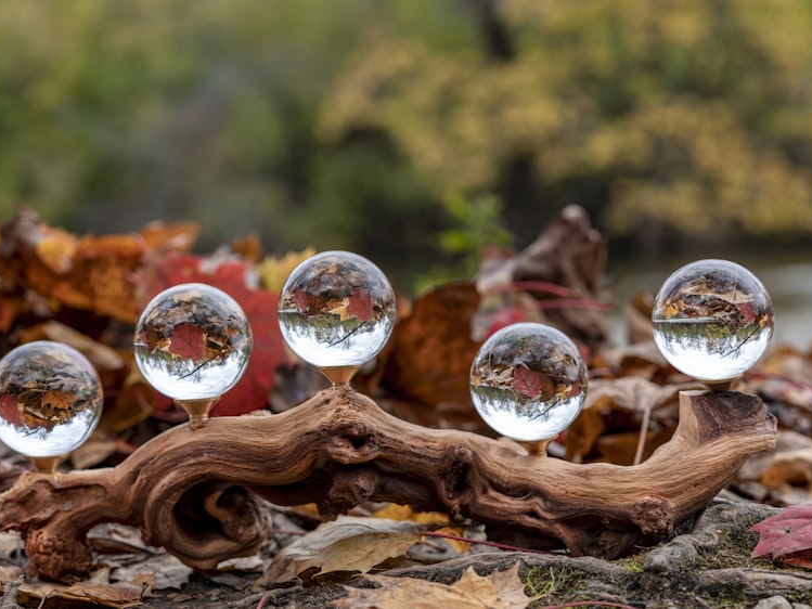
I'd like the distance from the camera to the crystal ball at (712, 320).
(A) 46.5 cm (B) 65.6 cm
(B) 65.6 cm
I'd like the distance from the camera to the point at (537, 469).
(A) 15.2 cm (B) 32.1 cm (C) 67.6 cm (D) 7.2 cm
(C) 67.6 cm
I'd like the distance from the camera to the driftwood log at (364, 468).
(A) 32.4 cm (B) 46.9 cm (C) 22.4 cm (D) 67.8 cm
(D) 67.8 cm
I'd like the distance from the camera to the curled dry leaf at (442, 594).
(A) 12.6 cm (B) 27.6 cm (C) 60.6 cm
(C) 60.6 cm
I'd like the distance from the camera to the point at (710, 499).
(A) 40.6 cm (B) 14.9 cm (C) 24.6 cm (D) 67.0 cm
(D) 67.0 cm
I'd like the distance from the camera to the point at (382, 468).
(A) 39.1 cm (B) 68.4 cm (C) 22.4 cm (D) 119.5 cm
(B) 68.4 cm
